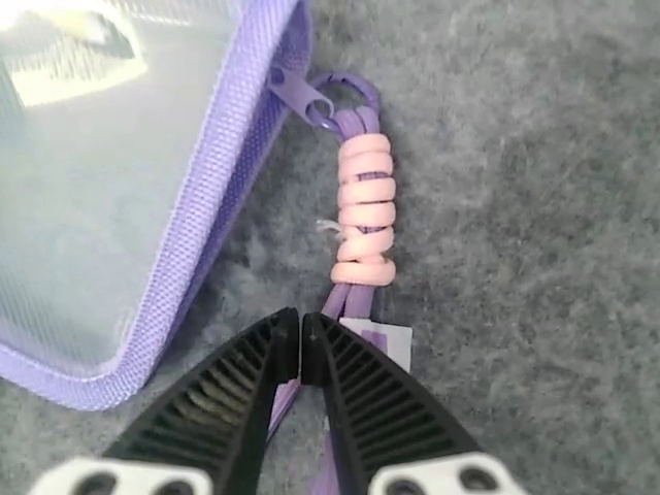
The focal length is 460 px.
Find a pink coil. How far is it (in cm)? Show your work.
Position in the image: (365, 203)
Opposite edges: (362, 284), (371, 134)
Apparent size = √((371 − 362)² + (284 − 134)²) = 150 px
Actual size ≈ 4.2 cm
Depth = focal length × actual size / apparent size = 460 × 4.2 / 150 = 12.9 cm
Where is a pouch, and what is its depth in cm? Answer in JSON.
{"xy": [140, 116], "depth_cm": 14.5}
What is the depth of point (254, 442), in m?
0.092
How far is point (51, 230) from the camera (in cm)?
14.4
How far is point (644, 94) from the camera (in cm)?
13.9
